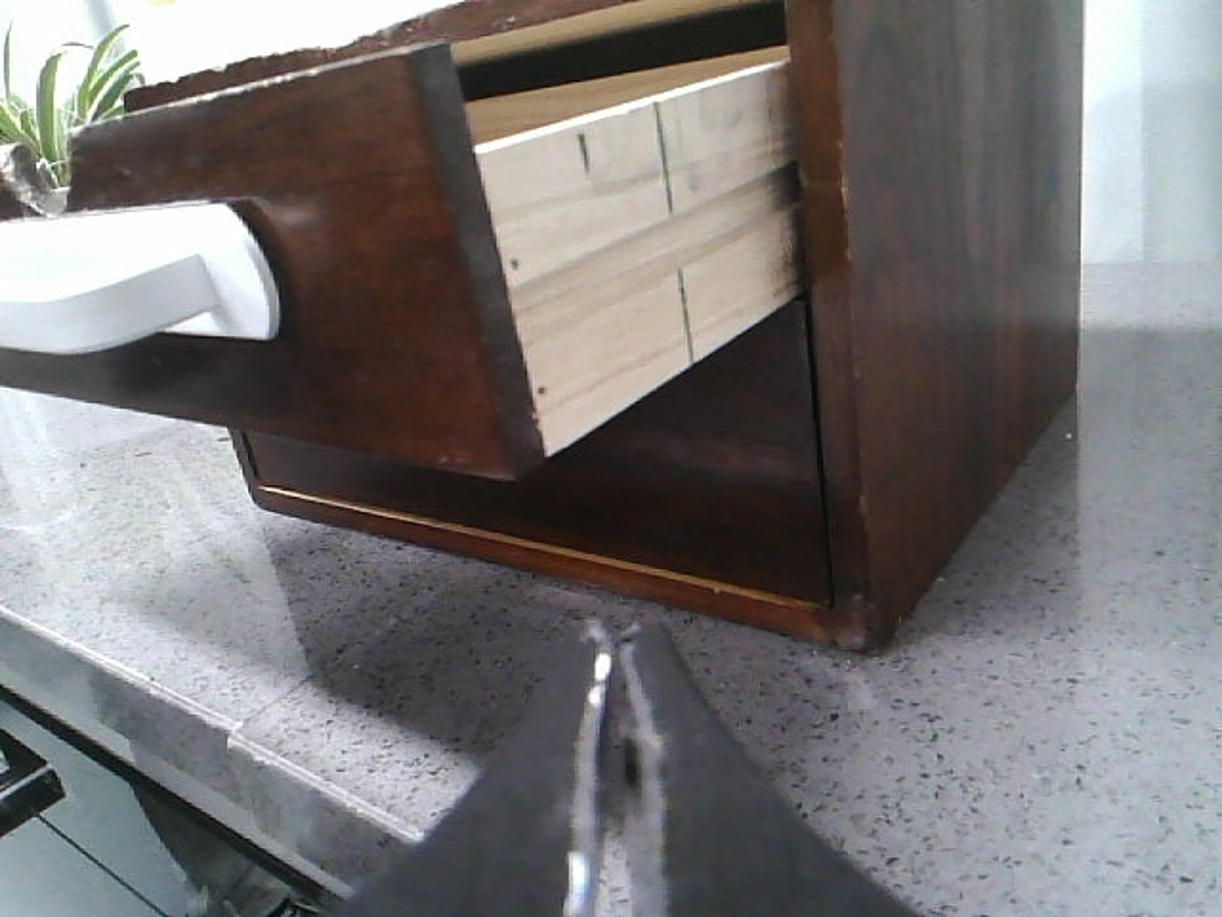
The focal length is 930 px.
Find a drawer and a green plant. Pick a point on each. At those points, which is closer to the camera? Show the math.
Drawer: pixel (503, 266), depth ≈ 17.2 cm
Green plant: pixel (41, 125), depth ≈ 100.4 cm
Comparison: 17.2 < 100.4
Closer: drawer
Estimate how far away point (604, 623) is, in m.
0.34
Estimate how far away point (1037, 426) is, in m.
0.42
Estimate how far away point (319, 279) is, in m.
0.19
